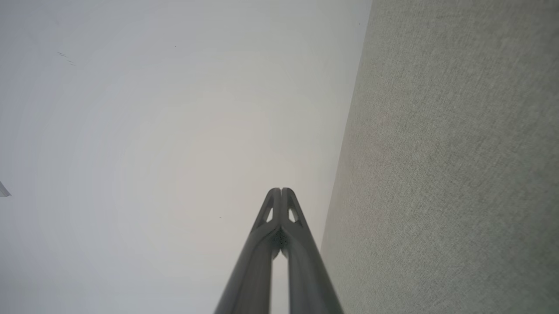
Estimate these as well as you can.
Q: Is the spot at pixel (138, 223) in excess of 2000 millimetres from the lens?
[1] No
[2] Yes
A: 1
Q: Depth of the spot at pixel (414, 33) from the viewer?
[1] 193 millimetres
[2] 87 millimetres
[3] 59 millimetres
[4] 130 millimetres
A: 1
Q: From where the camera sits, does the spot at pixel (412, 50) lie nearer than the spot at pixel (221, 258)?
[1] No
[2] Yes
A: 2
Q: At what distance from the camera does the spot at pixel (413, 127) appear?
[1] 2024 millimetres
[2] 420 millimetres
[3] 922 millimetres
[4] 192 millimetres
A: 4
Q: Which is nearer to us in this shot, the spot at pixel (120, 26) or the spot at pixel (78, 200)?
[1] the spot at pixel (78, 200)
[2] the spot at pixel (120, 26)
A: 2
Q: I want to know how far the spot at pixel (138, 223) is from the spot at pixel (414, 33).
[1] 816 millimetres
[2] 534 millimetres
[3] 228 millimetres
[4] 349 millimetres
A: 1
